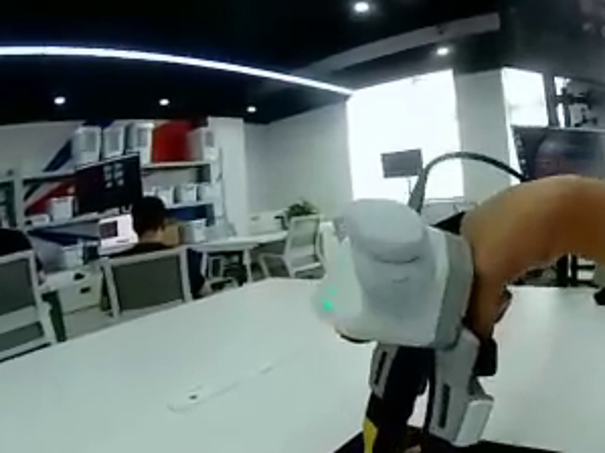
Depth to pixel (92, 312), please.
Approximately 2394 mm
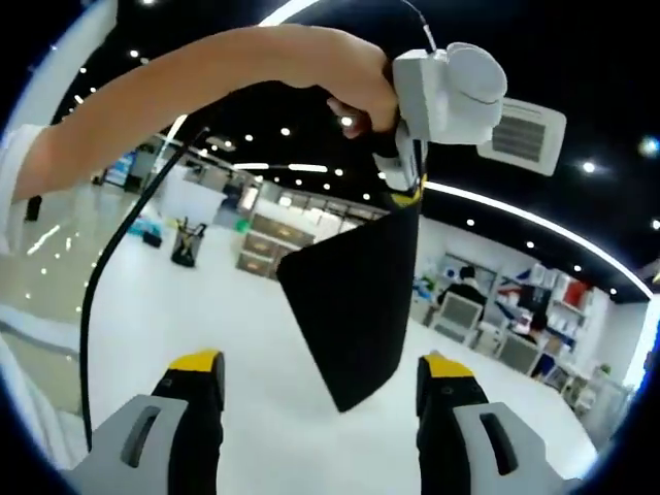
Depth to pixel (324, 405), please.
Approximately 226 mm
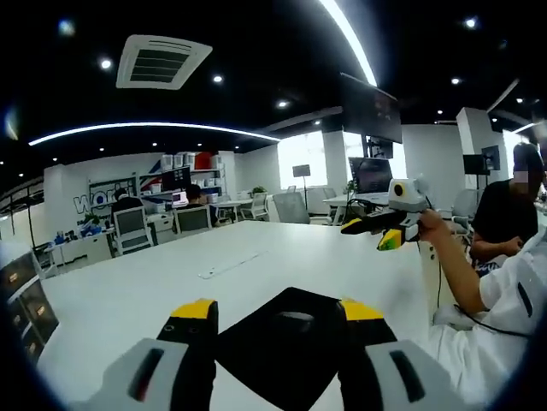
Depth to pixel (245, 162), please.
Approximately 6613 mm
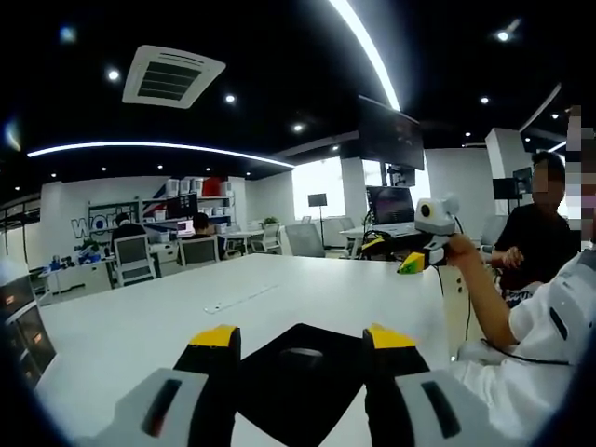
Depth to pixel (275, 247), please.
Approximately 3994 mm
